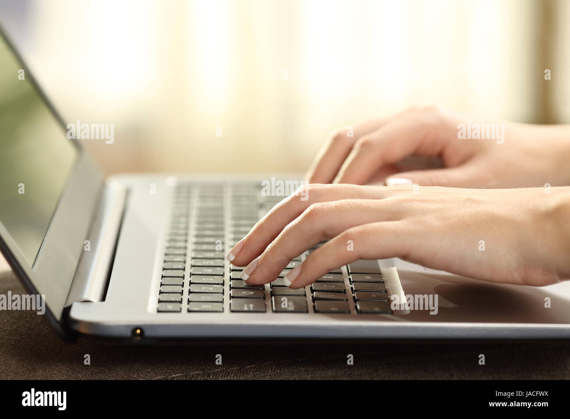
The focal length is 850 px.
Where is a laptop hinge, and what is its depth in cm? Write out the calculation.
Position in the image: (99, 246)
Edges: (82, 300), (119, 183)
Span in the image = √((119 − 82)² + (300 − 183)²) = 123 px
Real span ≈ 6.1 cm
Distance from the camera = focal length × real span ÷ span in the image = 850 × 6.1 ÷ 123 = 42.2 cm
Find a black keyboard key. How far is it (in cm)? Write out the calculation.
Position in the image: (290, 304)
Edges: (273, 303), (307, 305)
Span in the image = √((307 − 273)² + (305 − 303)²) = 34 px
Real span ≈ 1.5 cm
Distance from the camera = focal length × real span ÷ span in the image = 850 × 1.5 ÷ 34 = 37.5 cm
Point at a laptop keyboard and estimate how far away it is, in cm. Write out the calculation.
Position in the image: (222, 278)
Edges: (167, 234), (391, 311)
Span in the image = √((391 − 167)² + (311 − 234)²) = 237 px
Real span ≈ 11.1 cm
Distance from the camera = focal length × real span ÷ span in the image = 850 × 11.1 ÷ 237 = 39.8 cm
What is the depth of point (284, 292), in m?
0.38
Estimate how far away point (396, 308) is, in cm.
36.5
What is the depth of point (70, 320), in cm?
35.9
